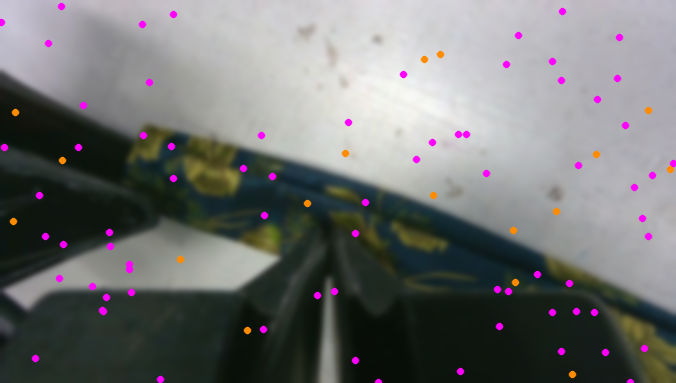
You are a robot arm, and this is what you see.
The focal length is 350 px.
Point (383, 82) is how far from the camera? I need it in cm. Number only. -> 14.8
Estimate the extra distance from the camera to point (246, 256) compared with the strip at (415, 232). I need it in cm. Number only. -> 3.4
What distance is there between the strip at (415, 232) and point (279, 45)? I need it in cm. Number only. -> 10.4
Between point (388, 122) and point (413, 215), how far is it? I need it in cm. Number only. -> 4.1
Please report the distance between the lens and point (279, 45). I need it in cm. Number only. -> 16.0
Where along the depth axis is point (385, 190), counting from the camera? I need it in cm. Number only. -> 14.7
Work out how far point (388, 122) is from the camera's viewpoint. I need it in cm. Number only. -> 14.8
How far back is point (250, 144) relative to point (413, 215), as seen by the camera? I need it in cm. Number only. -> 2.6
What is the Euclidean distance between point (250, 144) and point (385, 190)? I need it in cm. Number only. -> 6.8
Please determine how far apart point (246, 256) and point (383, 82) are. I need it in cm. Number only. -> 10.3
